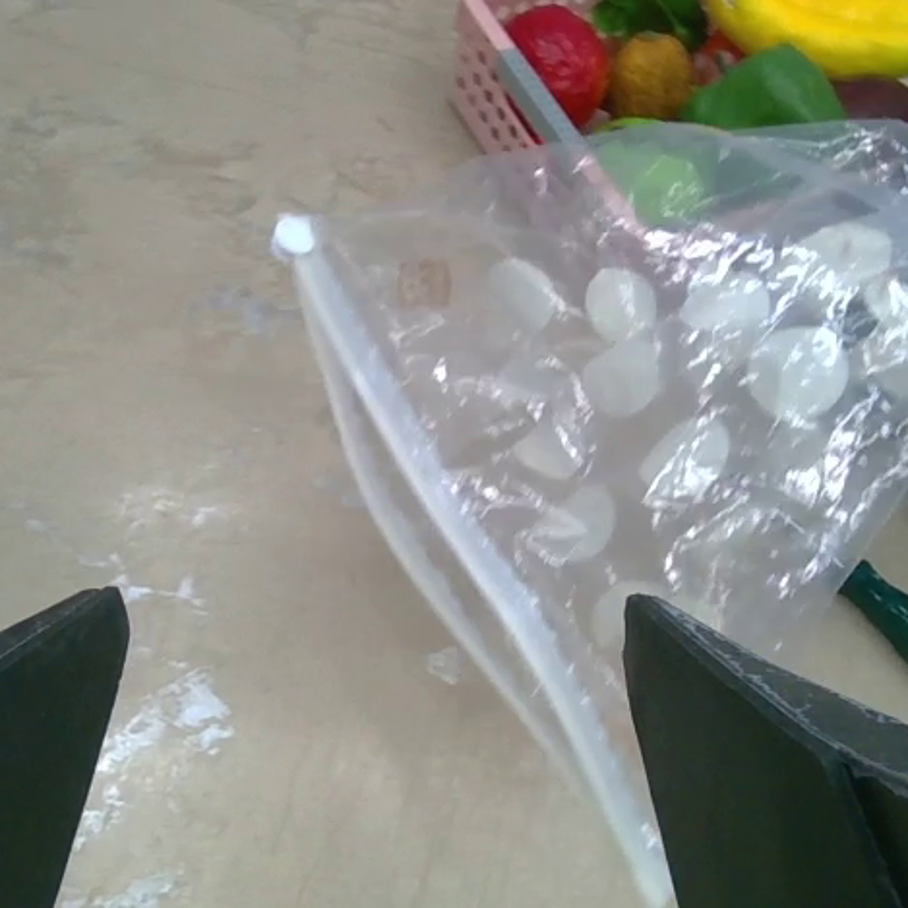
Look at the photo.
What depth would a depth sensor at the camera report for the food @ (x=651, y=86), in m? A rough figure will do.
0.48 metres
The pink basket @ (x=496, y=82) sideways from the fingers: how far, in m? A rough figure will do.
right: 0.05 metres
From the fingertips, how far forward (along the gripper axis) is the pink basket @ (x=496, y=82), in m? A rough figure will do.
0.40 metres
